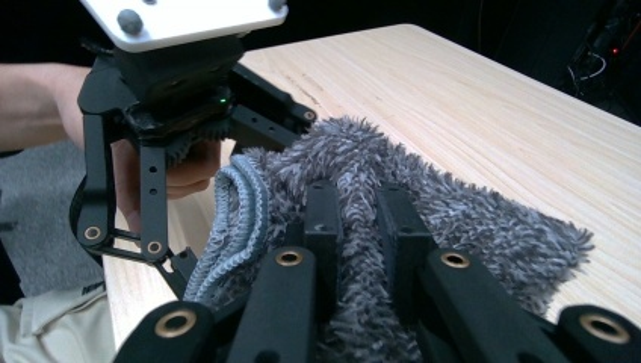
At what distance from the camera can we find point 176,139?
0.506 ft

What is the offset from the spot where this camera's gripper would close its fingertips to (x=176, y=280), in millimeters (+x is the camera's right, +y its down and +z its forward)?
(-66, 33, 17)

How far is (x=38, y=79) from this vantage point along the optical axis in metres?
0.205

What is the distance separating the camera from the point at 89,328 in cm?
29.7

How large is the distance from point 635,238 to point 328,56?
0.449 m

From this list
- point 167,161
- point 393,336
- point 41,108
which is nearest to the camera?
point 393,336

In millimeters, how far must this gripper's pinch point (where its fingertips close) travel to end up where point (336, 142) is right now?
21

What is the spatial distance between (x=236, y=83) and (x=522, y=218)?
0.144 m

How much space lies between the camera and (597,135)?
0.398 metres

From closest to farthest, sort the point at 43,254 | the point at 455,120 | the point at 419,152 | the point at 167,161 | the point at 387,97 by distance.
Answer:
1. the point at 167,161
2. the point at 419,152
3. the point at 455,120
4. the point at 387,97
5. the point at 43,254

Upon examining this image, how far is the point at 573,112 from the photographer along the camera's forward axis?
43.7 centimetres

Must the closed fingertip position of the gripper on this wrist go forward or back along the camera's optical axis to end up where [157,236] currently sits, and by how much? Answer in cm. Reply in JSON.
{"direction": "forward", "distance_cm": 2.1}

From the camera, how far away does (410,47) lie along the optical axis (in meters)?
0.586

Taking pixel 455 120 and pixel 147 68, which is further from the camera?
pixel 455 120

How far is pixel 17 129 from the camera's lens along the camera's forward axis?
0.735ft

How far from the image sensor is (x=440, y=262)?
0.068 metres

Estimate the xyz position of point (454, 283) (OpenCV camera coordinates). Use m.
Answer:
(0.025, 0.019, 0.062)

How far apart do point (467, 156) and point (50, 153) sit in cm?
163.3

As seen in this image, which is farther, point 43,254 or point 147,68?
point 43,254

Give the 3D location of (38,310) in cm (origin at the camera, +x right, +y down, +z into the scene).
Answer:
(-27.2, 12.5, 31.5)

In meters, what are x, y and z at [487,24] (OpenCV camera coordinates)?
(0.728, -0.680, 1.419)

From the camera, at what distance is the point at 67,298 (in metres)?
0.324

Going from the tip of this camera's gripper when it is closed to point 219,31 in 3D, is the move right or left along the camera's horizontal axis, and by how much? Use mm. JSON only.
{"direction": "left", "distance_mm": 44}

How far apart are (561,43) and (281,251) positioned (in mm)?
1771

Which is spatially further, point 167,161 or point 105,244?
point 167,161

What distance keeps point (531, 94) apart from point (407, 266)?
510 mm

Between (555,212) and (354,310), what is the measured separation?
30.6cm
